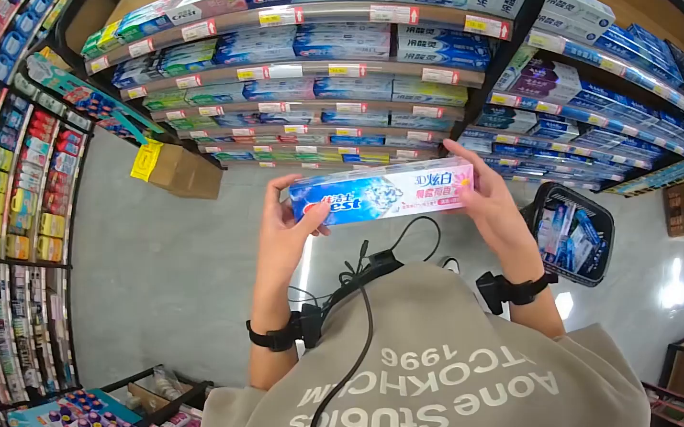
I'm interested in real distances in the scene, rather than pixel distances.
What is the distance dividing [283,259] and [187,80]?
0.678 meters

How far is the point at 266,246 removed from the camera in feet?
1.205

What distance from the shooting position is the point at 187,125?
3.470 feet

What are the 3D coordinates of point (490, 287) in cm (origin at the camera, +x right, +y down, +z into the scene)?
(22.0, 11.2, 39.1)

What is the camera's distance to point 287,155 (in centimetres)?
141.3

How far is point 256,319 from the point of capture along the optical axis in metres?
0.375

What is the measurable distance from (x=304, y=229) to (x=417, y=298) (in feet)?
0.723

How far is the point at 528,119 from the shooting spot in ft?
2.793

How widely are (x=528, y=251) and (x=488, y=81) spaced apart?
0.512 metres

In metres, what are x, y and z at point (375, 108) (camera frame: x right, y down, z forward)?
(0.110, -0.358, 0.959)

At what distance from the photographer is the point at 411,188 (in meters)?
0.351

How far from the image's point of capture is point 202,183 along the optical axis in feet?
4.837

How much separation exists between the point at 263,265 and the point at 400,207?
189 mm

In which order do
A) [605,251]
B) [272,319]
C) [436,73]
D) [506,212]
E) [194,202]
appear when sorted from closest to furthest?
1. [506,212]
2. [272,319]
3. [436,73]
4. [605,251]
5. [194,202]

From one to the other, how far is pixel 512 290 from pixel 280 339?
0.343 meters

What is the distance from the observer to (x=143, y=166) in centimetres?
125.1

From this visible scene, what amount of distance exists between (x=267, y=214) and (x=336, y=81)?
59.4cm

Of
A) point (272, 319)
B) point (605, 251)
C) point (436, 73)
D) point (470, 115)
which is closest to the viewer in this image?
point (272, 319)

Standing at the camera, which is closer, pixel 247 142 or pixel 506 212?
pixel 506 212

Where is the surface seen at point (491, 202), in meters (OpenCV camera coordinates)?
(0.181, -0.013, 0.326)

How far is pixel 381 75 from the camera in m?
0.789

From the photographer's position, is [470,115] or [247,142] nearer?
[470,115]

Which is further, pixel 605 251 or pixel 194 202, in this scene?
pixel 194 202
